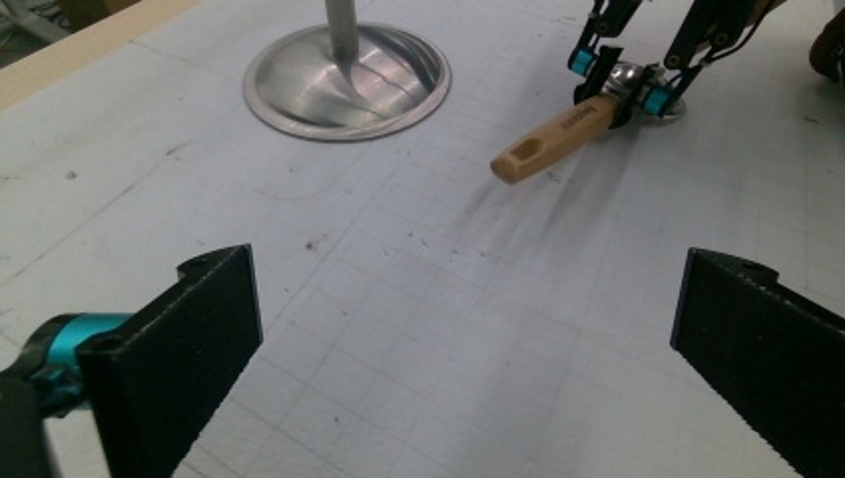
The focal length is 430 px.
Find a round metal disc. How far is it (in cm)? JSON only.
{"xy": [327, 100], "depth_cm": 29.3}
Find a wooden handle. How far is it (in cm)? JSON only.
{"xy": [545, 146], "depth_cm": 22.9}
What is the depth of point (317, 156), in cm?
26.6
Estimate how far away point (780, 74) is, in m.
0.332
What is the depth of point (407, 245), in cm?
22.8
